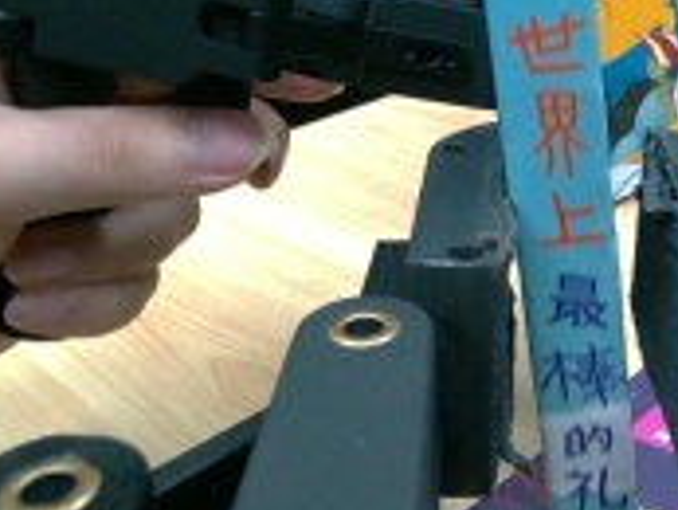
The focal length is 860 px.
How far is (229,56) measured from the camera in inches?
7.05

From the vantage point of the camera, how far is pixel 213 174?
0.197m

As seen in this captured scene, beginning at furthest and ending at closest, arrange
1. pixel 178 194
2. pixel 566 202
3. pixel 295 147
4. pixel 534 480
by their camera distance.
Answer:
pixel 295 147
pixel 534 480
pixel 178 194
pixel 566 202

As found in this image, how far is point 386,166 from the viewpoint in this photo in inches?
20.59

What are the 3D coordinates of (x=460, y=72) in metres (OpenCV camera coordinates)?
(0.029, -0.043, 0.196)

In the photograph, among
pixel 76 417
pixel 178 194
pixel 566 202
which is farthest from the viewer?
pixel 76 417

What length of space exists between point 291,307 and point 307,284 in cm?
2.1

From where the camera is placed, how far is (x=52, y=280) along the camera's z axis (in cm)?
22.8

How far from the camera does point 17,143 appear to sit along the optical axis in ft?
0.635

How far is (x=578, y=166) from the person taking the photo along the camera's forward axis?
0.082 m

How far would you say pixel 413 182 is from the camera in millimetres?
498

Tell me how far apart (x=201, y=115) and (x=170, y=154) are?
1.2 centimetres

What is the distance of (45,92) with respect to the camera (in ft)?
0.715

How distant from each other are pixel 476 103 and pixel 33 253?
0.368 feet

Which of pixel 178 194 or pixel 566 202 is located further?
pixel 178 194

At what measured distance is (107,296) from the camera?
23.9 cm

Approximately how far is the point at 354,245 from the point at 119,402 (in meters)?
0.140

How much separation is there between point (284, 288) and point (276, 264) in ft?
0.082

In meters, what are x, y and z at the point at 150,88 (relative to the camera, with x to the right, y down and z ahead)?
(-0.046, -0.043, 0.225)

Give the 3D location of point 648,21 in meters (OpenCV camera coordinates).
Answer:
(0.160, -0.121, 0.414)

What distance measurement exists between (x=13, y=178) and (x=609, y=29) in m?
0.305

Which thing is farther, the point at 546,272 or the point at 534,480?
the point at 534,480
